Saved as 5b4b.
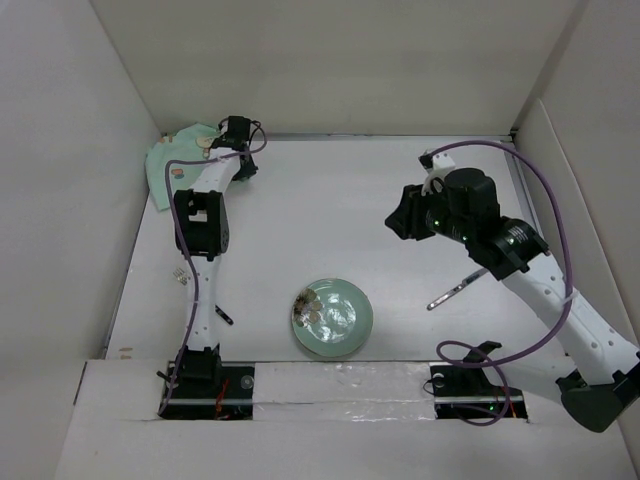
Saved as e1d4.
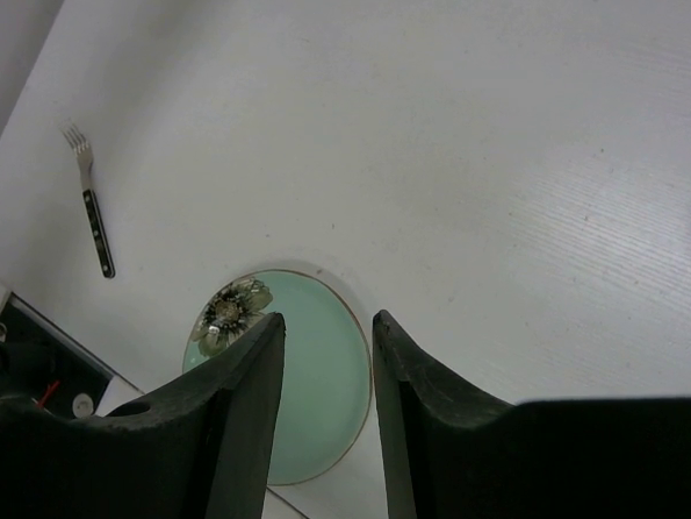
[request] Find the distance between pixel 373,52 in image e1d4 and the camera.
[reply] 45.9 cm
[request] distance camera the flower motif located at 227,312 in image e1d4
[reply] 46.0 cm
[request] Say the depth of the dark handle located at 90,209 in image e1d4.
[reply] 54.8 cm
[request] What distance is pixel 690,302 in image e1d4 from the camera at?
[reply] 34.5 cm
